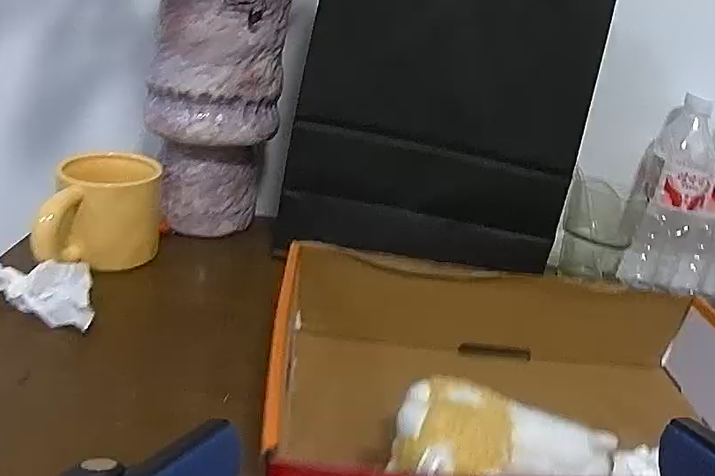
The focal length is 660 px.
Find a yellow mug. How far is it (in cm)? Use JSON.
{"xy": [103, 211], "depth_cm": 47.3}
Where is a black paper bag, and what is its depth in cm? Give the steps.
Position in the image: (446, 97)
Edges: (303, 69), (583, 134)
Apparent span = √((583 - 303)² + (134 - 69)²) = 287 px
Real span ≈ 25.2 cm
Depth = focal length · real span / apparent span = 660 · 25.2 / 287 = 58.0 cm
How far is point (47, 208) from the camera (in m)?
0.43
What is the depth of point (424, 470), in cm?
28.4
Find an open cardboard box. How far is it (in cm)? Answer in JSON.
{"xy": [548, 330], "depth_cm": 51.4}
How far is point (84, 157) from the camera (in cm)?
51.6
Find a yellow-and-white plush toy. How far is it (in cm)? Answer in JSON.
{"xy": [499, 435], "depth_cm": 32.5}
